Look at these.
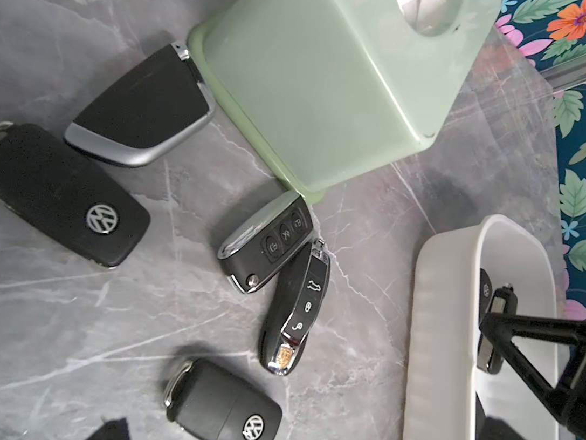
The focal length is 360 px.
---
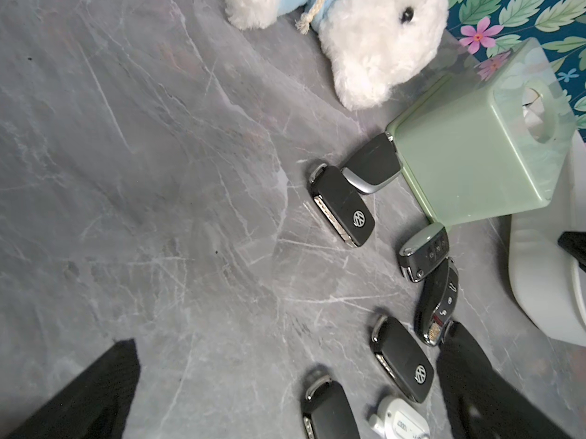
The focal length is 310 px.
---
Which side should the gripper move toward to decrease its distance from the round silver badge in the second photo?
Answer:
right
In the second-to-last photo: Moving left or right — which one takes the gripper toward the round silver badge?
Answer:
left
